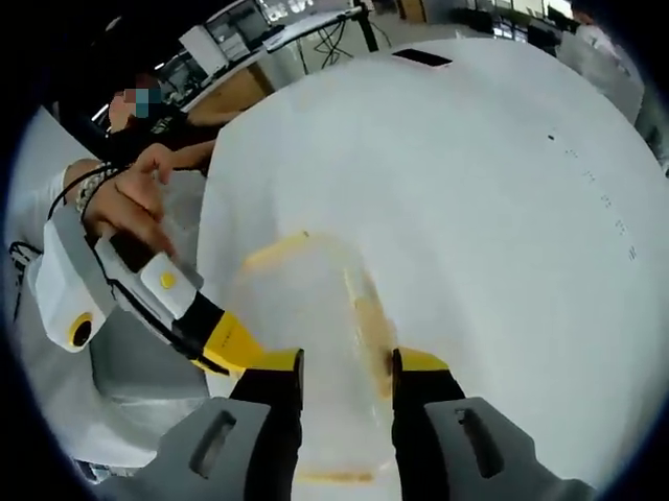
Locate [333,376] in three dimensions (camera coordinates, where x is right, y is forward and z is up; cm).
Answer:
(-0.8, 18.3, -11.4)

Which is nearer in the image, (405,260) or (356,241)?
(405,260)

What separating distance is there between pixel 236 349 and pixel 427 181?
9.21 inches

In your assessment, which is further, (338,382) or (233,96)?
(233,96)

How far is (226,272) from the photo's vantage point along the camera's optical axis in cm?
27.2

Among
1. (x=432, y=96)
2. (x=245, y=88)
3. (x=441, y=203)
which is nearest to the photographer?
(x=441, y=203)

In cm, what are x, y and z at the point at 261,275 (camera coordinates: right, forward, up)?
(-9.5, 25.0, -2.5)

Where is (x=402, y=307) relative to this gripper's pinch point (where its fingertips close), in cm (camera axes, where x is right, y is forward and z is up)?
(4.2, 5.9, 0.8)

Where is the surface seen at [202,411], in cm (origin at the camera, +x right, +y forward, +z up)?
(-4.2, 4.4, -4.8)

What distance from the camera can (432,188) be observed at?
0.218 meters

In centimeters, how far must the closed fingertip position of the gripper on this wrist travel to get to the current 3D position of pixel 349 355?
6.9

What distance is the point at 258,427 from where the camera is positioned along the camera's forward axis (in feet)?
0.145

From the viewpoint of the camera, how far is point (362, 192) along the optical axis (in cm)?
24.5

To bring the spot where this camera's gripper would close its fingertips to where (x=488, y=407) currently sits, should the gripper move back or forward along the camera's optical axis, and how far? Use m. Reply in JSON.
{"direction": "back", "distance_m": 0.075}

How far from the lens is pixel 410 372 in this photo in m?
0.088

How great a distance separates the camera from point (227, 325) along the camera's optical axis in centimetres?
10.1

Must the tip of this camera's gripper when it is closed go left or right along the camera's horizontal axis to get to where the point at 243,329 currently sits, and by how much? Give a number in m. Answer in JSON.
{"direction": "left", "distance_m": 0.065}

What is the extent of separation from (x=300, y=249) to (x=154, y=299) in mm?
174

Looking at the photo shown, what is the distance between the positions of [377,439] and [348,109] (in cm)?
45.2

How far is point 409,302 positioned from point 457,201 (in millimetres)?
115

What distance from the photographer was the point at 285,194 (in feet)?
0.932

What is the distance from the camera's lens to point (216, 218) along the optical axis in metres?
0.325

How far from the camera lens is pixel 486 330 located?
0.504ft

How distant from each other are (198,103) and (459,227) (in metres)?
1.986

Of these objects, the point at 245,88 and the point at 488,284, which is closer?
the point at 488,284

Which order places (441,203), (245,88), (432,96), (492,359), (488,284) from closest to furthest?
(492,359) < (488,284) < (441,203) < (432,96) < (245,88)

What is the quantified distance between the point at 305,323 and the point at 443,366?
0.492 feet
